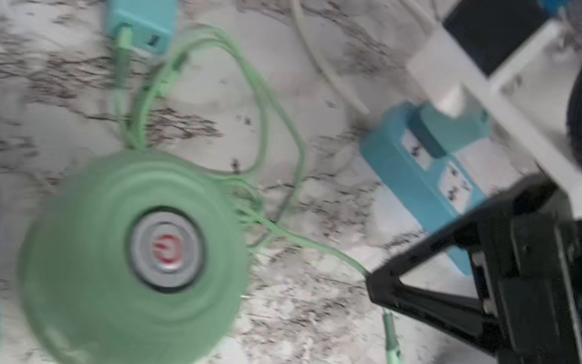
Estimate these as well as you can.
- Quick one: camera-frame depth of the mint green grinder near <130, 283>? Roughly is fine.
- 132 mm.
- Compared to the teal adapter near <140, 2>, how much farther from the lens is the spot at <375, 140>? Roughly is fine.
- 102 mm.
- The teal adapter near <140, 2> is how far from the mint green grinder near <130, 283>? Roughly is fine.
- 193 mm.
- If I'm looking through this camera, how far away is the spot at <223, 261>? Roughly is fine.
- 157 mm.
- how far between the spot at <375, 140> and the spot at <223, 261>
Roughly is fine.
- 241 mm.
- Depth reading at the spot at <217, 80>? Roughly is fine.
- 316 mm.
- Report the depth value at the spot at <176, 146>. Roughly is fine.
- 282 mm.
